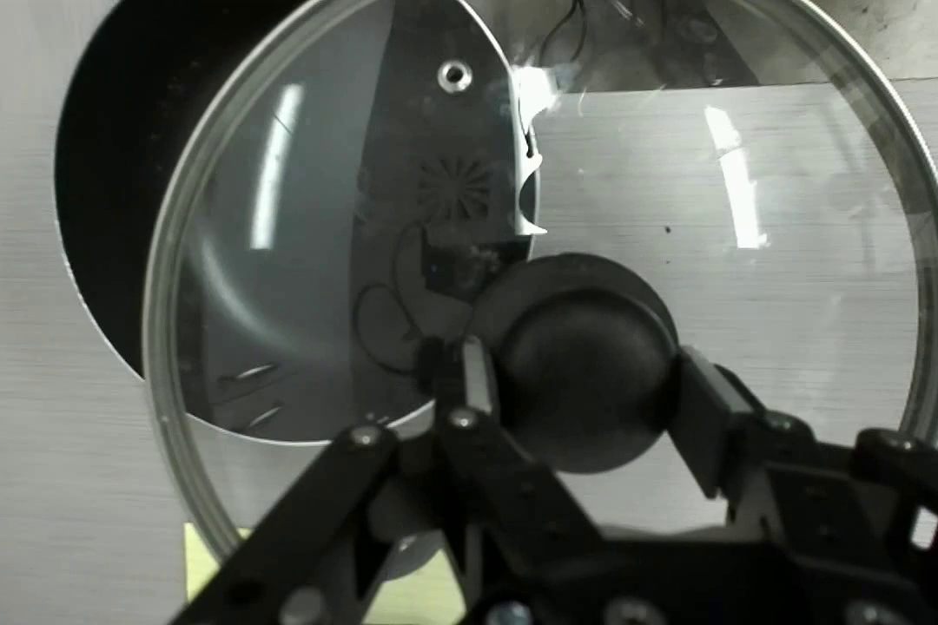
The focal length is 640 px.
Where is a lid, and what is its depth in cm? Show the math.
Pixel: (441, 140)
Edge pixels: (145, 298), (932, 170)
Span in the image = sqrt((932 - 145)^2 + (298 - 170)^2) = 797 px
Real span: about 25.6 cm
Depth = focal length * real span / span in the image = 640 * 25.6 / 797 = 20.6 cm
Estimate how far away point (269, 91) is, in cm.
20.7
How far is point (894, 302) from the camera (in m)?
0.379
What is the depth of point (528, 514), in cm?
9.3
